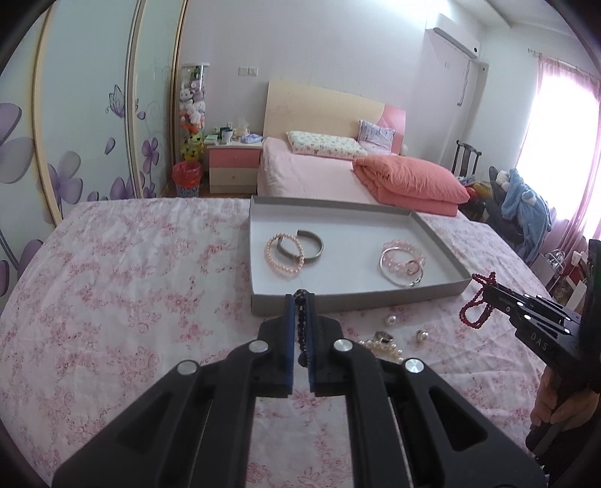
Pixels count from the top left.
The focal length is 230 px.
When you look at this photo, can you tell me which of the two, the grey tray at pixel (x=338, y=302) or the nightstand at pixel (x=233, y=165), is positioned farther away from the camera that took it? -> the nightstand
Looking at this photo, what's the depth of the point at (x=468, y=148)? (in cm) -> about 195.0 cm
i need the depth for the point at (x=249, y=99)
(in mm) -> about 1780 mm
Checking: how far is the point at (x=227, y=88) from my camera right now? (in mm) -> about 1659 mm
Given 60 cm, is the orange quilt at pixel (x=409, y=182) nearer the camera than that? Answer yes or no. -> no
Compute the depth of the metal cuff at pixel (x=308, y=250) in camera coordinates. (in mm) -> about 329 mm
